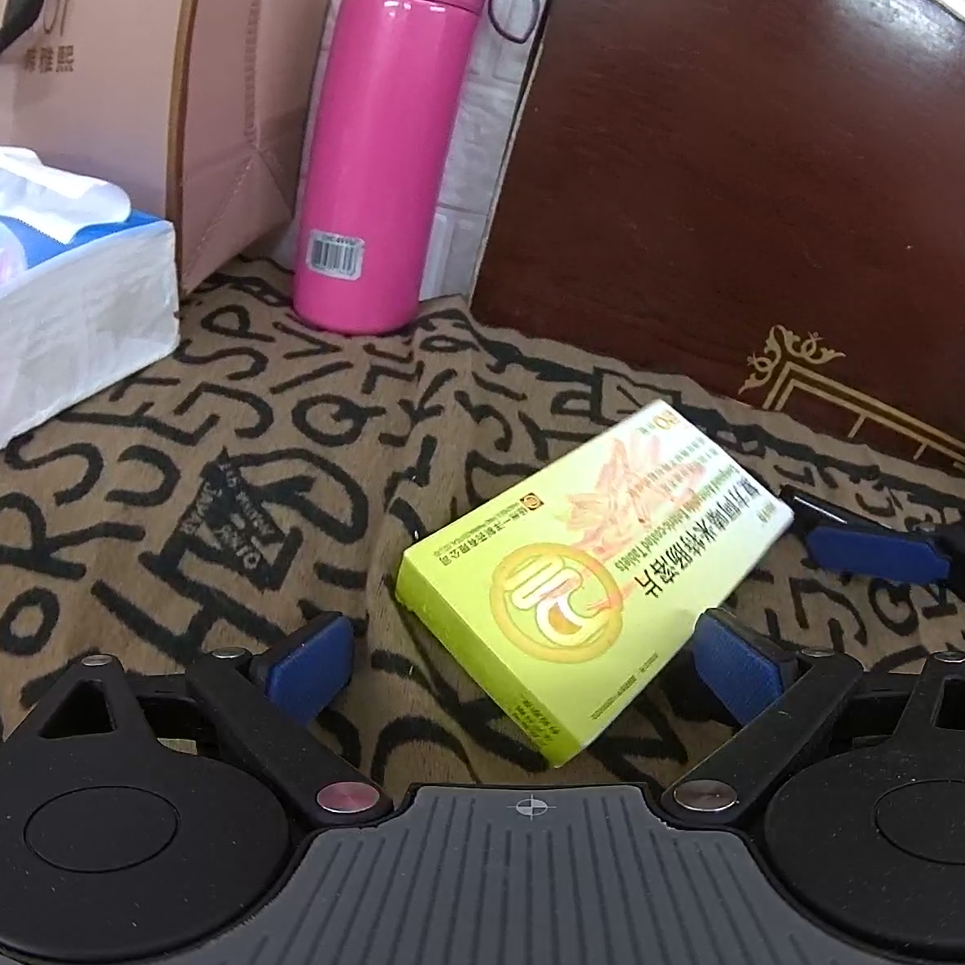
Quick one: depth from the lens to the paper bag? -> 16.7 centimetres.
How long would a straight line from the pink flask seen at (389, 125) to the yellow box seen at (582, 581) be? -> 20.2 centimetres.
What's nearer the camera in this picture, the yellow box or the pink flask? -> The yellow box.
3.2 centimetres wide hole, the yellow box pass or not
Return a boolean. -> False
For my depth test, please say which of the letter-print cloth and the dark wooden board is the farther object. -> The dark wooden board.
